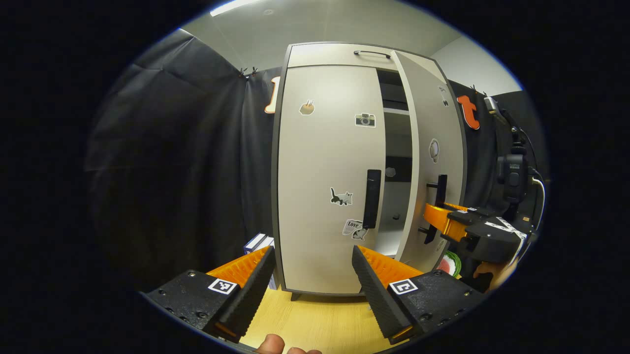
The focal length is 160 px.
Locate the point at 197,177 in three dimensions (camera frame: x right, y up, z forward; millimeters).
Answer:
(-466, 8, 491)

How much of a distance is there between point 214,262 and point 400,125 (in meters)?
1.002

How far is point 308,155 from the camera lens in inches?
14.11

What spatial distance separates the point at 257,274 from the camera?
8.9 cm

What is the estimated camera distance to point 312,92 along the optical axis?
34.2 cm

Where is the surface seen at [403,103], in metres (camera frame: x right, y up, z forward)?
(0.374, 0.371, 0.522)

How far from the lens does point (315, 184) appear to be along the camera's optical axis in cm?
36.2

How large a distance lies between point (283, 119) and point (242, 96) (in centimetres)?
62.2

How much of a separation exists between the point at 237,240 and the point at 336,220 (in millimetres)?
636

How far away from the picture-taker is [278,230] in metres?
0.385

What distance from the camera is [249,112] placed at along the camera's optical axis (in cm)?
74.8

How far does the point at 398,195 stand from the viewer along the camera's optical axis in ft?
1.911

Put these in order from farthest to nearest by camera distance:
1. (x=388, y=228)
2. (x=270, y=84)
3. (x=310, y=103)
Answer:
(x=270, y=84) > (x=388, y=228) > (x=310, y=103)

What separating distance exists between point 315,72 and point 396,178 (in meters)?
0.522

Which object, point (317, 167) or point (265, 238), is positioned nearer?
point (317, 167)

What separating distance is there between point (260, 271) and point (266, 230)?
2.519ft

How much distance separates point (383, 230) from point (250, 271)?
1.849ft

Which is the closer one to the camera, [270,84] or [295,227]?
[295,227]

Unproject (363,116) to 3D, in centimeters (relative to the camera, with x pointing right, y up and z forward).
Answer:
(11.1, 16.6, 32.9)

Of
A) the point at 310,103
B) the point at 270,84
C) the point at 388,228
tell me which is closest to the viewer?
the point at 310,103

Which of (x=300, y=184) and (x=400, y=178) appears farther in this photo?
(x=400, y=178)

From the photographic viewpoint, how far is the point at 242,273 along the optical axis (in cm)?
8.6

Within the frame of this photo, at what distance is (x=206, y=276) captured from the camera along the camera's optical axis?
63mm
